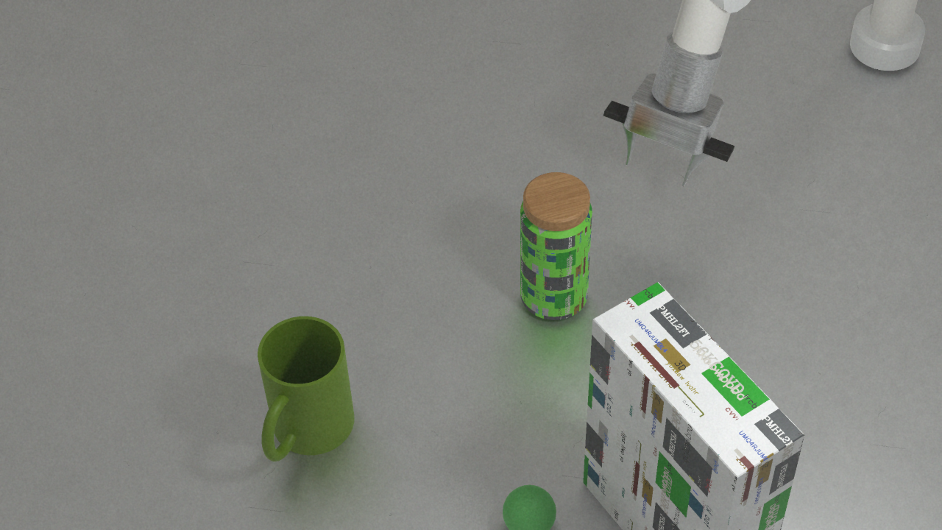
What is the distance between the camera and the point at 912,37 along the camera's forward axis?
5.305ft

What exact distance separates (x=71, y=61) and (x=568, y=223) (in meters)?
0.609

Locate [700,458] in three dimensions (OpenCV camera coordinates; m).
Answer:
(0.157, 0.132, 1.127)

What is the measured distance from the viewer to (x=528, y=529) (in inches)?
50.92

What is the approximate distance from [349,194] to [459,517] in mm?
364

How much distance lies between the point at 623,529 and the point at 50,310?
1.808ft

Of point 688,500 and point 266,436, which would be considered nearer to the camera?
point 688,500

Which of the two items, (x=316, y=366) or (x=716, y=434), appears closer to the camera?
(x=716, y=434)

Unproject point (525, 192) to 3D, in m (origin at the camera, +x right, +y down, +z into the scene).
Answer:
(0.046, -0.060, 1.366)

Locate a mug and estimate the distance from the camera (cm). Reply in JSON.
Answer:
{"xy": [307, 405], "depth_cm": 131.7}

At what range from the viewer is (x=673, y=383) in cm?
113.8

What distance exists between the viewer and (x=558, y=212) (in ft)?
4.436

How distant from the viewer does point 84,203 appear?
61.17 inches

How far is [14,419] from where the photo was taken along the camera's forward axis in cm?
140.3

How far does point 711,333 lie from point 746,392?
31.3 centimetres

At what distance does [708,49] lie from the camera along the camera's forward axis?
135.1cm

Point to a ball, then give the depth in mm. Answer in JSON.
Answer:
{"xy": [529, 509], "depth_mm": 1291}

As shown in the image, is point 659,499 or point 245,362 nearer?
point 659,499

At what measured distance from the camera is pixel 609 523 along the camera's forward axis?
4.356ft
